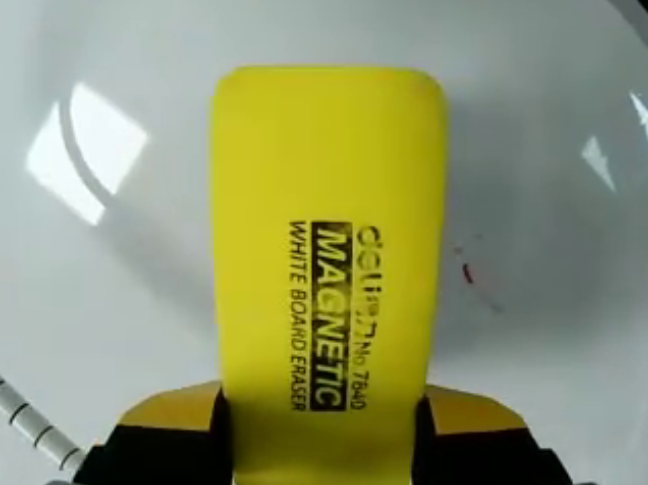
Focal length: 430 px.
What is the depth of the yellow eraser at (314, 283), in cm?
8.6
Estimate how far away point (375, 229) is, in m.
0.081
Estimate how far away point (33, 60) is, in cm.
15.1
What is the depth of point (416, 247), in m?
0.082
